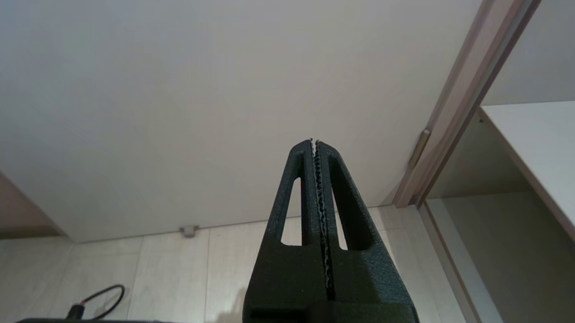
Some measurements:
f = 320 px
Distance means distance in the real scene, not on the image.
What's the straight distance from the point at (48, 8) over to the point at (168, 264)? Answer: Approximately 67.2 cm
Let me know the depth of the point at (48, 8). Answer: Approximately 44.6 cm
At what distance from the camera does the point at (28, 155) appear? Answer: Approximately 64.5 cm
